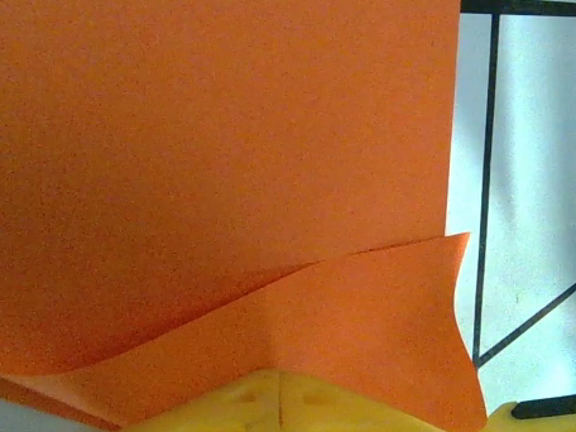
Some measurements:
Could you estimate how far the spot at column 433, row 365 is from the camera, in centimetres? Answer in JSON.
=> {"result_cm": 12.5}
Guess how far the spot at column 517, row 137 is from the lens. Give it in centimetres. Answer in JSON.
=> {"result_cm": 14.2}
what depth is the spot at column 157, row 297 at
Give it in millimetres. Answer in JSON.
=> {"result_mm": 74}
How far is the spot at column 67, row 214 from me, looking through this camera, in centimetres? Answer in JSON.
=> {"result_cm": 6.3}
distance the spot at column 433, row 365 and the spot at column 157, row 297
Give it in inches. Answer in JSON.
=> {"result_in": 3.1}
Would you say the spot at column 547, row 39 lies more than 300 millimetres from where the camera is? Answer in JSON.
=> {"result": false}
